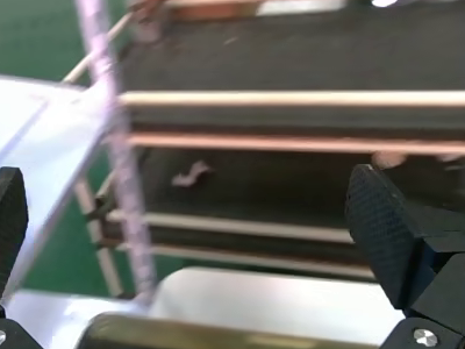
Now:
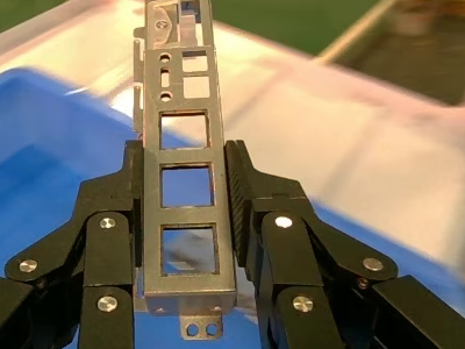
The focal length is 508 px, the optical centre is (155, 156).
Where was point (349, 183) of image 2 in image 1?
[7, 159]
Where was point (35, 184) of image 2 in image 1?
out of view
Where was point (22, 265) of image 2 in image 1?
on the gripper
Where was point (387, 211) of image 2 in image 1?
[31, 172]
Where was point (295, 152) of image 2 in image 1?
out of view
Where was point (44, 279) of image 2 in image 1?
on the gripper
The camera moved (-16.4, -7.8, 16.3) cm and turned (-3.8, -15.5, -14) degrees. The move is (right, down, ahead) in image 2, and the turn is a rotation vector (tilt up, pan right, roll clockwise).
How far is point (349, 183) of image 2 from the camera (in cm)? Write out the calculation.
In image 1: (7, 159)
Lens distortion: small
With the camera's turn undone = (7, 159) rotated by (3.8, 15.5, 14) degrees = (154, 108)
Shift in x = 154 − 349 = -195 px
Pixels from centre = 154 − 155 = -1 px
Depth = (focal length × move right − pixels from centre × move ahead) / shift = (508 × (-16.4) − (-1) × 16.3) / (-195) = (-8331.2 − (-16.3)) / (-195) = -8314.9 / (-195) = 42.6 cm
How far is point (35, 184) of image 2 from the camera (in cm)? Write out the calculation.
In image 1: out of view, so can't triangulate
Estimated depth ≈ 41.5 cm
